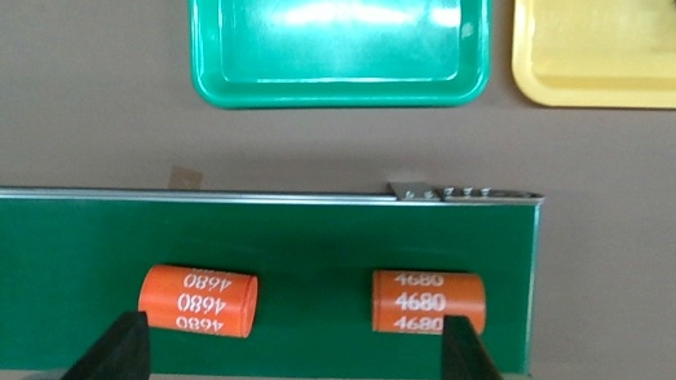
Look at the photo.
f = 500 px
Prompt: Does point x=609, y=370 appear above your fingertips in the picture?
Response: no

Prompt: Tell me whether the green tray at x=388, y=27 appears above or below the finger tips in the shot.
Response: above

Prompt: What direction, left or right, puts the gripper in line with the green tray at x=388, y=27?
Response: right

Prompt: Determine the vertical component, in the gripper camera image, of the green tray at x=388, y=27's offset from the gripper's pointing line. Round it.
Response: 13 cm up

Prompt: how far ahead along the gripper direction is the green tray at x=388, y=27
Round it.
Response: approx. 29 cm

